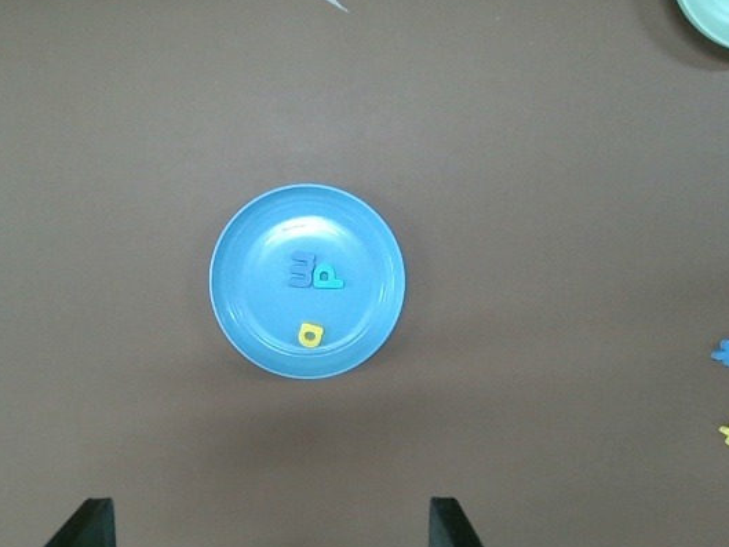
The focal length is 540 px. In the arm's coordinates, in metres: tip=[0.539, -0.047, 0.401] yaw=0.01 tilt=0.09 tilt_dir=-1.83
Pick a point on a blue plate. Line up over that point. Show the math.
Blue plate: pixel (307, 266)
Spot straight below the gripper: (306, 301)
Offset right in the image ≈ 0.001 m
Offset up in the image ≈ 0.036 m
Image right, in the arm's axes = (cos(yaw), sin(yaw)) = (cos(0.01), sin(0.01)) = (1.000, 0.010)
Image up, in the arm's axes = (-sin(yaw), cos(yaw)) = (-0.010, 1.000)
Move = offset right × image right + offset up × image up = 0.001 × (1.000, 0.010) + 0.036 × (-0.010, 1.000) = (0.001, 0.036) m
Goal = tip + move = (0.539, -0.047) + (0.001, 0.036) = (0.540, -0.011) m
Length of the move = √(0.001² + 0.036²) = 0.036 m
Lined up before moving (within 0.02 m)? 0.036 ≥ 0.02, so no
